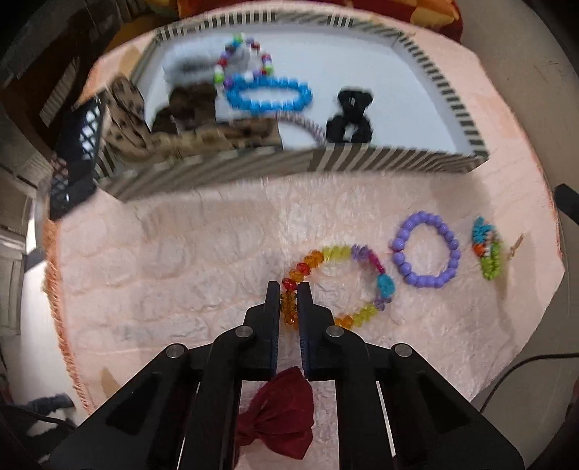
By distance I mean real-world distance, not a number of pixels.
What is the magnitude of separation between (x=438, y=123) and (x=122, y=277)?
32.9 centimetres

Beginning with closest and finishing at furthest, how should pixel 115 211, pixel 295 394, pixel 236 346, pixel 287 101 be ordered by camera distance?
pixel 236 346, pixel 295 394, pixel 115 211, pixel 287 101

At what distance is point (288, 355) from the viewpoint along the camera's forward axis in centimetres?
12.8

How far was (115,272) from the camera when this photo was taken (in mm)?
128

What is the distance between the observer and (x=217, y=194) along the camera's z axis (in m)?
0.146

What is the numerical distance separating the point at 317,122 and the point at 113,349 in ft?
0.798

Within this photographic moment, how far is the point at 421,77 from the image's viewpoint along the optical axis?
0.617 ft

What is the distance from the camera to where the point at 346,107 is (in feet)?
0.505

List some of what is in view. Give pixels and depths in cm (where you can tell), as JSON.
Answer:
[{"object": "striped tray", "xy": [394, 161], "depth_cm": 14.0}, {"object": "mixed bead bracelet", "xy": [242, 58]}, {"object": "dark red bow", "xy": [278, 415], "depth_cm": 10.7}, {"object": "blue bracelet", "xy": [267, 94]}, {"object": "small multicoloured bracelet", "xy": [486, 247]}, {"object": "leopard-print hair band", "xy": [202, 139]}]

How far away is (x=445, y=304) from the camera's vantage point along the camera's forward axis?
142 millimetres

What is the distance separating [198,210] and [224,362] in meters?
0.109

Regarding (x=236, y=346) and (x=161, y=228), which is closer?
(x=236, y=346)

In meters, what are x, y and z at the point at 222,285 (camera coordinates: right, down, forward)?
(-0.041, 0.031, 0.135)

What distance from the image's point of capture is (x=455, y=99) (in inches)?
6.09

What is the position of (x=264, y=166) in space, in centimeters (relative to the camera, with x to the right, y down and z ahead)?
(-1.4, -4.3, 13.2)

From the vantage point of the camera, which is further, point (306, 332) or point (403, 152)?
point (403, 152)

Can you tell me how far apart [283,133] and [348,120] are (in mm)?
53

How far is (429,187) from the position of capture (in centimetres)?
16.2
